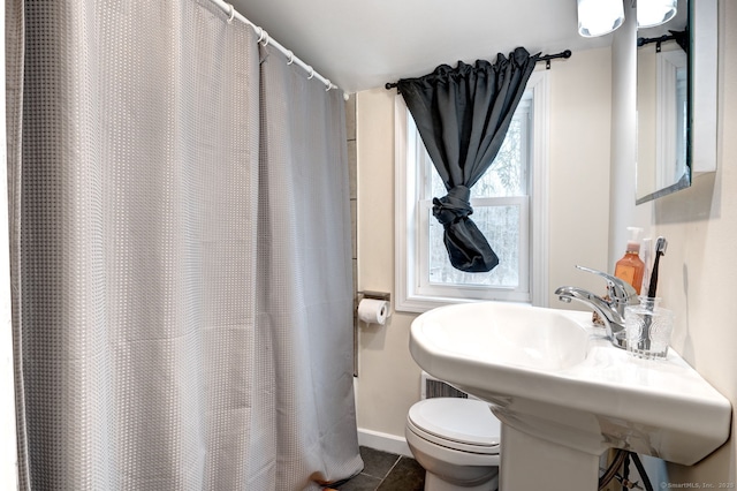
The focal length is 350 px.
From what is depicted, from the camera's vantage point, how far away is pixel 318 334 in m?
1.65

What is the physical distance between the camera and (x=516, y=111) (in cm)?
182

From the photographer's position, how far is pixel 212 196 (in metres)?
1.14

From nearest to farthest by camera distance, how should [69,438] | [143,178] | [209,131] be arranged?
[69,438] < [143,178] < [209,131]

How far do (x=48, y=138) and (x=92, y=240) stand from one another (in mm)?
219

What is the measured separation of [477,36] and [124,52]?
134cm

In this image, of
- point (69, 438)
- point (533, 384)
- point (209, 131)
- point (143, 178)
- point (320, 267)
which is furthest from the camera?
point (320, 267)

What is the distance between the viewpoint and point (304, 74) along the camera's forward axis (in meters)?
1.60

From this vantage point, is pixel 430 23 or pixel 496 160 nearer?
pixel 430 23

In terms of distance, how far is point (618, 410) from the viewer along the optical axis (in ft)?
1.81

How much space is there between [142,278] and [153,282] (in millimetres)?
29

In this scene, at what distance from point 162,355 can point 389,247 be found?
4.10 ft

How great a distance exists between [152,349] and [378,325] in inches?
49.2

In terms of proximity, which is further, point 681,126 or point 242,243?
point 242,243

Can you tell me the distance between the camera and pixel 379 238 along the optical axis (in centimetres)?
198

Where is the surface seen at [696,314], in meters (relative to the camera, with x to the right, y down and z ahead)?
(0.63, 0.13, 0.68)

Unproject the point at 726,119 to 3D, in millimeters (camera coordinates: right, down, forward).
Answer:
(592, -209, 585)

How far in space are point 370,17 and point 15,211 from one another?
1.33 m

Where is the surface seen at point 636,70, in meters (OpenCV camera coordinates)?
(0.79, -0.51, 1.04)

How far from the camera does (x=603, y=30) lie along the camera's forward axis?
1180 millimetres

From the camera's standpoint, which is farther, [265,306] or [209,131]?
[265,306]

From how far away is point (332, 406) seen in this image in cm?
173

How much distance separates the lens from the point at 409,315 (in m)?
1.91
